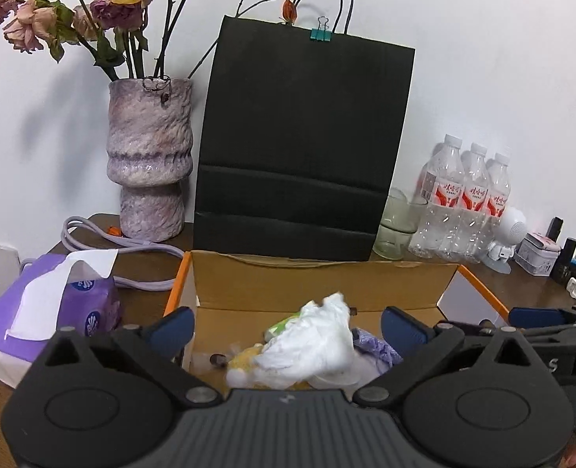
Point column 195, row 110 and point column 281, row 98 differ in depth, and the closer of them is point column 281, row 98.
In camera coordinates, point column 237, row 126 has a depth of 339 mm.
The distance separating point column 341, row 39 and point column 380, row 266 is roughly 281 mm.
